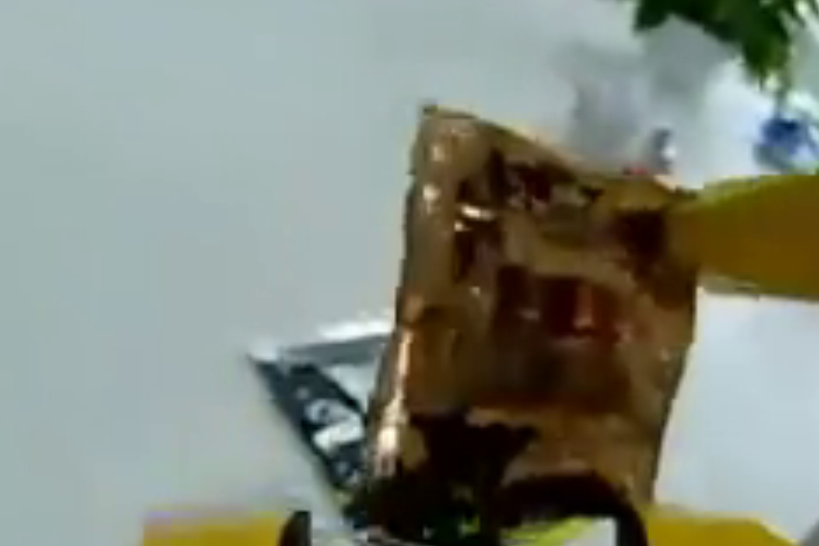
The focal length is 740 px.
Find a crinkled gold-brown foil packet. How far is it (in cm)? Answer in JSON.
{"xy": [544, 330], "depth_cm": 11.2}
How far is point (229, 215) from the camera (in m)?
0.444
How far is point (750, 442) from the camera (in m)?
0.444
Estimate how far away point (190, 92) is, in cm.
56.0
